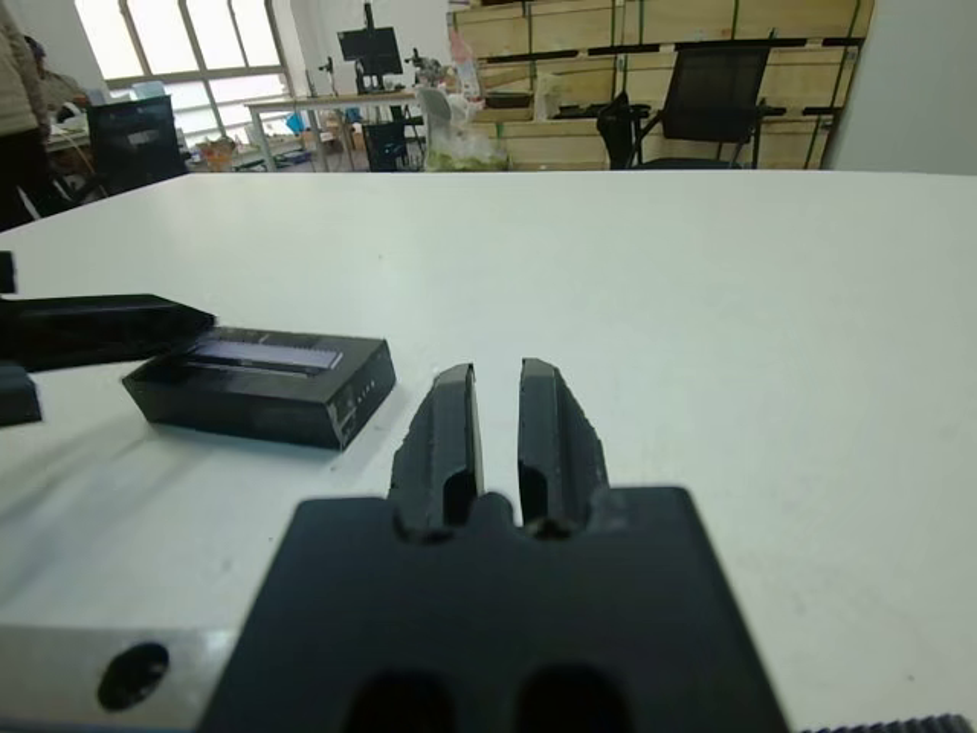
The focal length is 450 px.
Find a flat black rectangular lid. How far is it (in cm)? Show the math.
Position in the image: (261, 384)
Edges: (127, 376), (386, 396)
Size in the image = √((386 - 127)² + (396 - 376)²) = 260 px
Real size ≈ 12.0 cm
Distance = focal length · real size / size in the image = 450 · 12.0 / 260 = 20.8 cm
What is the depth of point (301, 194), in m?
0.640
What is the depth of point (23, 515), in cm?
17.6
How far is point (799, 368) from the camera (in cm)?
22.8
